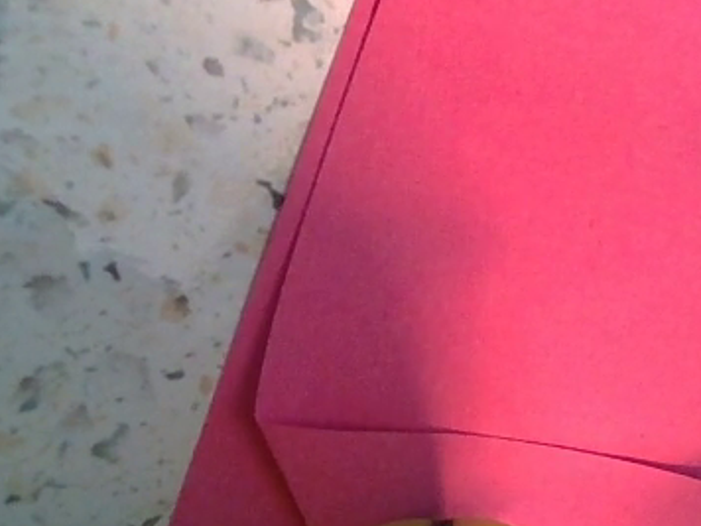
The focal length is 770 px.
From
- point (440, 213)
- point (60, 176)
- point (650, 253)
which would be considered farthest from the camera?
point (650, 253)

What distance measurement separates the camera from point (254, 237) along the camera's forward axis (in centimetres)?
6.9

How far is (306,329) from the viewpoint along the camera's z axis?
0.075 metres

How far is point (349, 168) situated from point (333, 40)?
0.012 m

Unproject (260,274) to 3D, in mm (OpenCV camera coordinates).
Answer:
(-8, 1, 71)

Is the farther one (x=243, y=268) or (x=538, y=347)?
(x=538, y=347)

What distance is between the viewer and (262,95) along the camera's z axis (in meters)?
0.066

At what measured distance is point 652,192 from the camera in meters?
0.099

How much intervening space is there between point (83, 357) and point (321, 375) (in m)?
0.023

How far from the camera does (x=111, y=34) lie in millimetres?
59

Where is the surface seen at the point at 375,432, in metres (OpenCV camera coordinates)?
(0.003, 0.018, 0.083)

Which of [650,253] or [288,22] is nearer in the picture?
[288,22]

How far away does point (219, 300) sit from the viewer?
0.069 metres

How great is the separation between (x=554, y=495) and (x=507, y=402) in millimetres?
21

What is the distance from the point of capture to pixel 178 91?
6.2cm

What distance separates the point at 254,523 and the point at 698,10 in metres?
0.081

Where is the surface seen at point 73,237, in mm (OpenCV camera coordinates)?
(-21, -2, 61)

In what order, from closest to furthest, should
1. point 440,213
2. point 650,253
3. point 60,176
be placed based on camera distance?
point 60,176 < point 440,213 < point 650,253

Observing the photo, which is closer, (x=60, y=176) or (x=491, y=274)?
(x=60, y=176)

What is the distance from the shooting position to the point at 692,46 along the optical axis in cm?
9.5

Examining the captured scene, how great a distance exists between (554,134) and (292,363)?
1.55 inches

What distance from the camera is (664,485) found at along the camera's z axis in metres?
0.120

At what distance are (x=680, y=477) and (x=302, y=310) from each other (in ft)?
0.271
